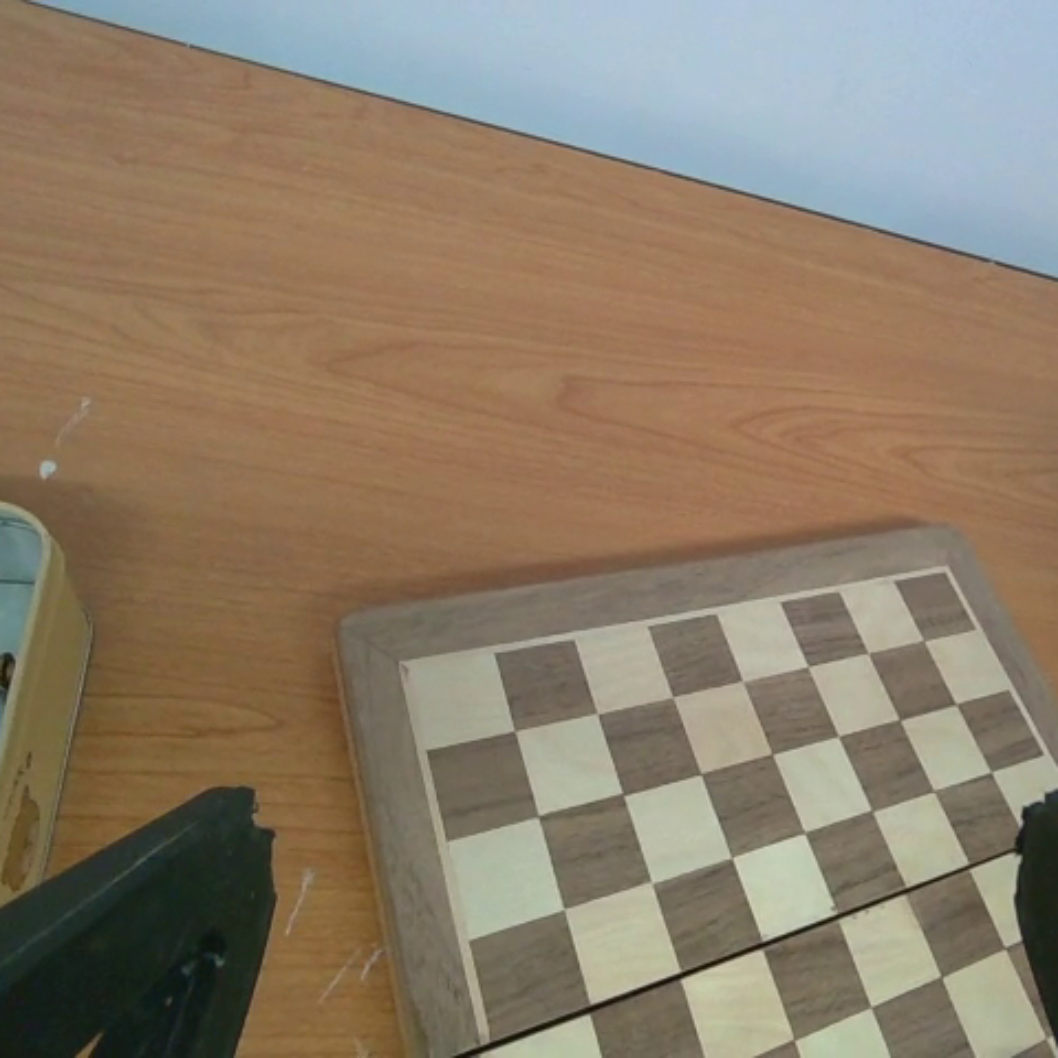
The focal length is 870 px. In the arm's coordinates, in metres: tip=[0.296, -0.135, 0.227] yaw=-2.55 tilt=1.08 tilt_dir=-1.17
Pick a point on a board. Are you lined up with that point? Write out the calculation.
Board: at (638, 776)
Going straight down, the gripper lands at: (428, 1017)
Error right in the image ≈ 0.061 m
Error up in the image ≈ 0.077 m
Image right, in the arm's axes = (cos(yaw), sin(yaw)) = (cos(-2.55), sin(-2.55)) = (-0.830, -0.558)
Image up, in the arm's axes = (-sin(yaw), cos(yaw)) = (0.558, -0.830)
Move = error right × image right + error up × image up = 0.061 × (-0.830, -0.558) + 0.077 × (0.558, -0.830) = (-0.008, -0.098) m
Goal = tip + move = (0.296, -0.135) + (-0.008, -0.098) = (0.288, -0.233) m
Distance to move = √((-0.008)² + (-0.098)²) = 0.098 m
Lined up (within 0.02 m)? 0.098 ≥ 0.02, so no
